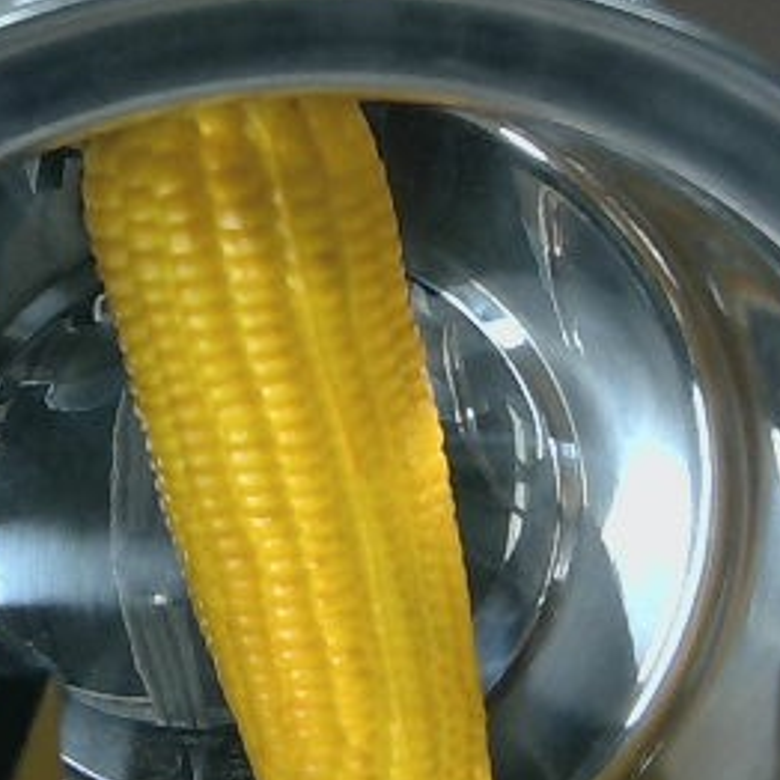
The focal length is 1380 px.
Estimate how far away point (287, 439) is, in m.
0.22
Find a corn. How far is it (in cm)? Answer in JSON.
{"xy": [245, 239], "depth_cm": 21.1}
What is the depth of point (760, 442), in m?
0.26
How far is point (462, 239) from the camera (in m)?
0.27
